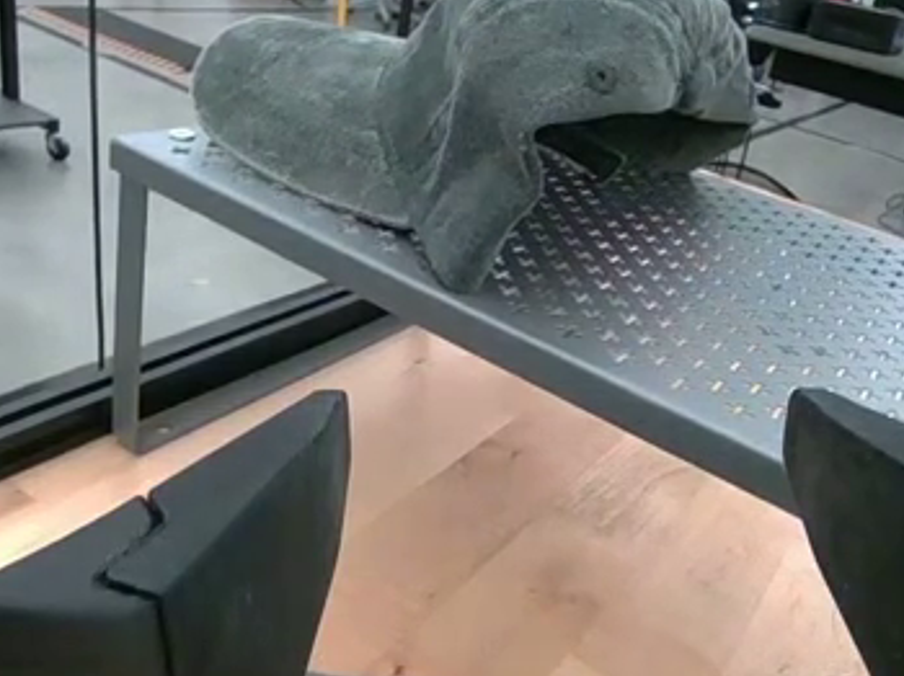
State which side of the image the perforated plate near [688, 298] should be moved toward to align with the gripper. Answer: left
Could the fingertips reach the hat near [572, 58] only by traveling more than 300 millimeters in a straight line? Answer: Nope
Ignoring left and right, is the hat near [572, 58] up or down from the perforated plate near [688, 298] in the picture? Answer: up
